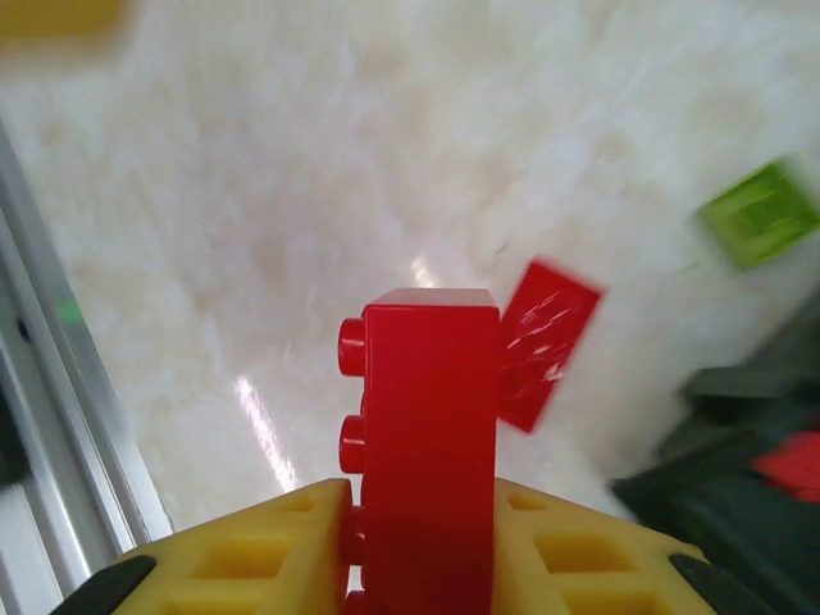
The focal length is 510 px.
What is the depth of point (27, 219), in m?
0.26
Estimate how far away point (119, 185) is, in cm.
25.7
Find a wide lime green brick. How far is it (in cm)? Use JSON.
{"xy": [759, 218], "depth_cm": 19.3}
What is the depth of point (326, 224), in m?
0.24
